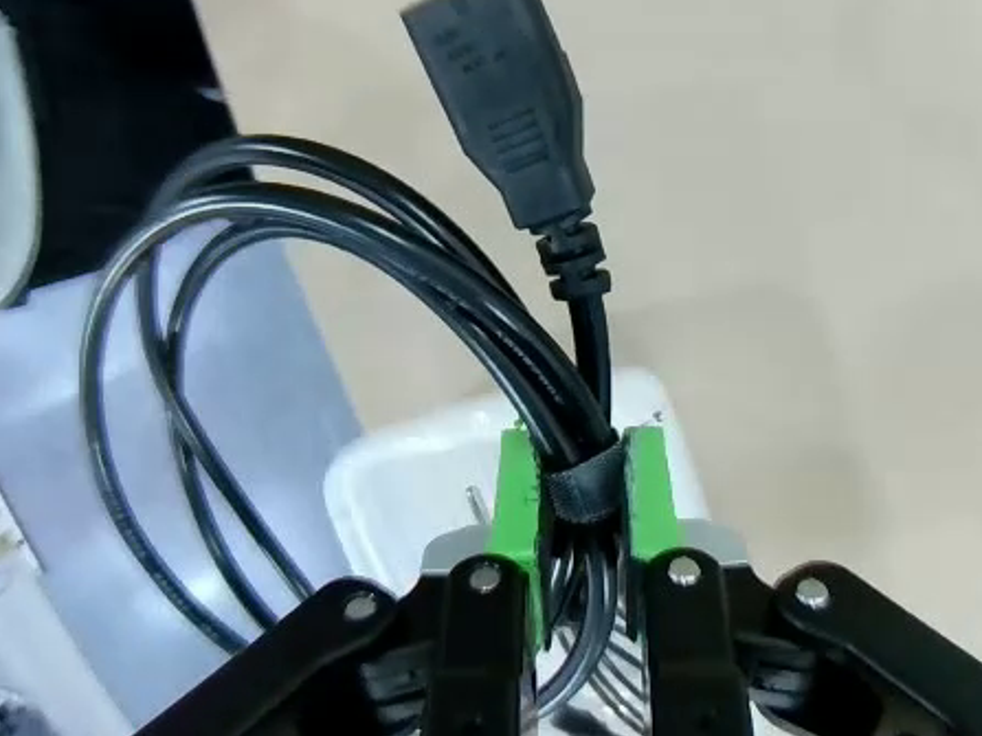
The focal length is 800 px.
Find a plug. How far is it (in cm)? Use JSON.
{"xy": [493, 58], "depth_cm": 12.9}
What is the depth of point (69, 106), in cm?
60.7
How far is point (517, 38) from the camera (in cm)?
12.8
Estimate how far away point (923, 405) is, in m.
0.45
